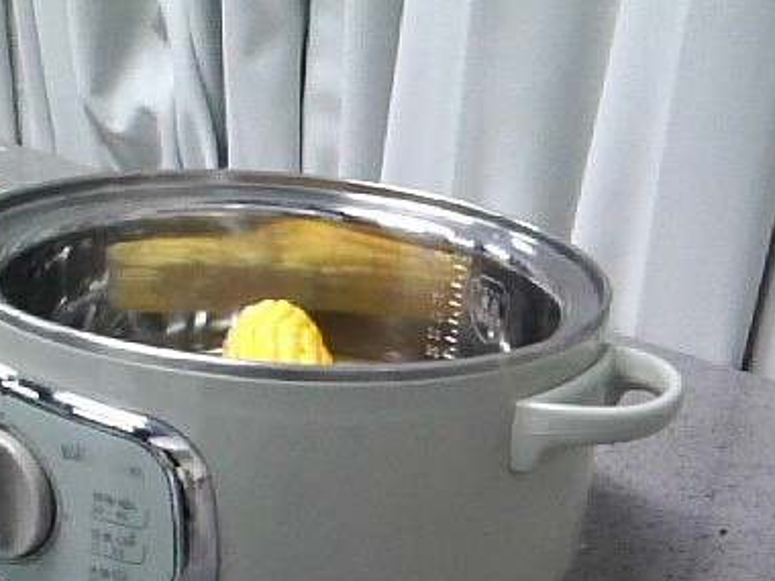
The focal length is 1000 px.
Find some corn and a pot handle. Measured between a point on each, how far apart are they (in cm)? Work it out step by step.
Corn: at (270, 329), depth ≈ 41.8 cm
Pot handle: at (565, 414), depth ≈ 30.4 cm
Gap across the image ≈ 12.3 cm
Depth gap = 41.8 - 30.4 = 11.4 cm
Total distance = √(gap across the image² + depth gap²) = √(12.3² + 11.4²) = 16.8 cm
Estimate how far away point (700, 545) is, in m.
0.483
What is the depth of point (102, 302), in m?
0.431
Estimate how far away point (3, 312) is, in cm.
28.7
